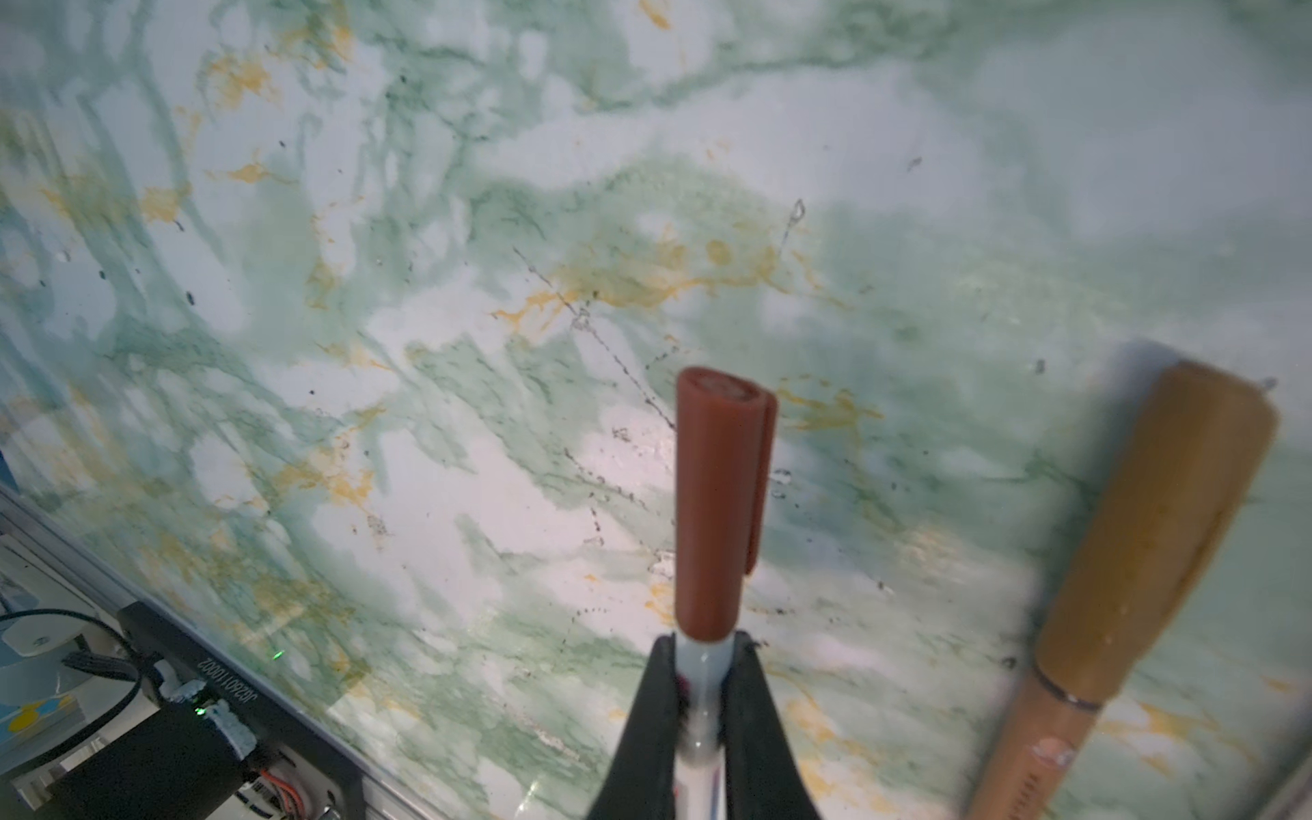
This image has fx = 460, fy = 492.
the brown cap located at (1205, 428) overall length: 5.8 centimetres
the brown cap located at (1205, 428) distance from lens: 6.7 centimetres
